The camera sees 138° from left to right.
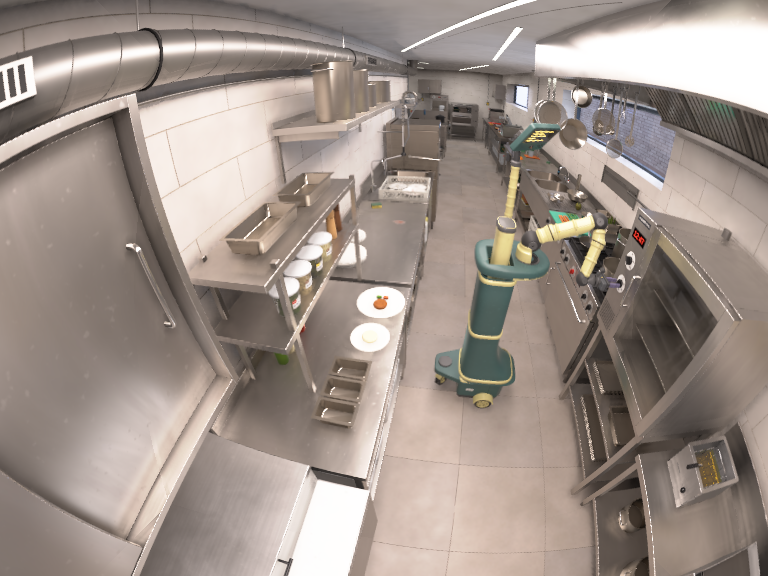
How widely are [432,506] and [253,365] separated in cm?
135.2

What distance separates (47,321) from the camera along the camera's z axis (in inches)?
10.57

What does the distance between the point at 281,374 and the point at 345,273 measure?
85.7 centimetres

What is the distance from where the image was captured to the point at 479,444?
194.0 centimetres

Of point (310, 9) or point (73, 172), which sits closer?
point (73, 172)

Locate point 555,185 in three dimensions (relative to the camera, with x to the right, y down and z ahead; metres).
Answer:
(2.318, -1.385, 3.716)

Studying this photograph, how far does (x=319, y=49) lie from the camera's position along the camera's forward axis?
4.257 feet

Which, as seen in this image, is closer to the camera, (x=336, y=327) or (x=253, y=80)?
(x=253, y=80)

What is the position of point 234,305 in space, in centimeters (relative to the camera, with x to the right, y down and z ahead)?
(-62.3, 7.3, 122.4)

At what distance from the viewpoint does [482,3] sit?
1034 millimetres

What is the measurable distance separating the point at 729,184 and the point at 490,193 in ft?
15.68

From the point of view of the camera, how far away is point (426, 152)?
375.9 cm

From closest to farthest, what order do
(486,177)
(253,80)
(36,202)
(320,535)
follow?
(36,202) < (320,535) < (253,80) < (486,177)

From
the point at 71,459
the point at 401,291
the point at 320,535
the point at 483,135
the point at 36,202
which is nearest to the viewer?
the point at 36,202

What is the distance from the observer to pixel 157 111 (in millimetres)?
695

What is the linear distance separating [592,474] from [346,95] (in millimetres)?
2448

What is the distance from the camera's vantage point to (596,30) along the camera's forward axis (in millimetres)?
870

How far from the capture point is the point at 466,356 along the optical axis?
2.01 m

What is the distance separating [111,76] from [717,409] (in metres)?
2.43

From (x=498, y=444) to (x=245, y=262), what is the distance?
1955 millimetres

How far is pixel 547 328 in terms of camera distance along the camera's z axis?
2.79 meters

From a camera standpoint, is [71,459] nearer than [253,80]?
Yes

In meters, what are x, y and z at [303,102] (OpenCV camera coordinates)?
(-0.477, -1.100, 1.623)
